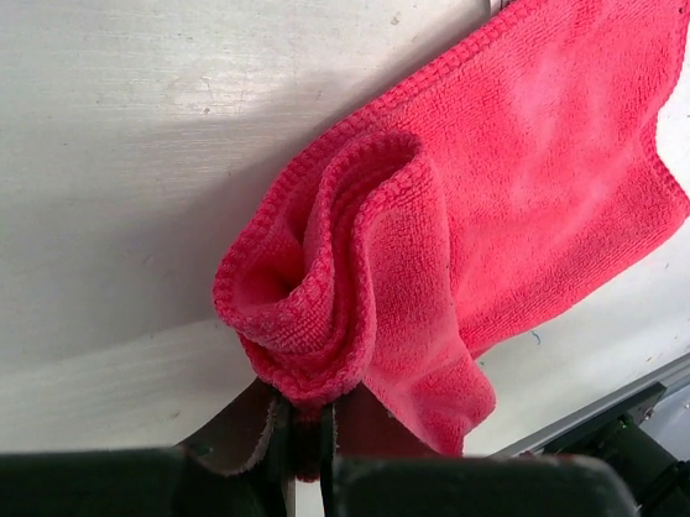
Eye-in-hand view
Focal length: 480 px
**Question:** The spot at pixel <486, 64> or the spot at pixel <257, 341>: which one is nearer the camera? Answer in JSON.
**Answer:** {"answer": "spot at pixel <257, 341>"}

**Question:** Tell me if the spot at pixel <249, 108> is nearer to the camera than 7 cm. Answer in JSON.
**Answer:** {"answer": false}

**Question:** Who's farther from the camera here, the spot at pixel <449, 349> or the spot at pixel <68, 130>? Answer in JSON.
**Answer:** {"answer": "spot at pixel <449, 349>"}

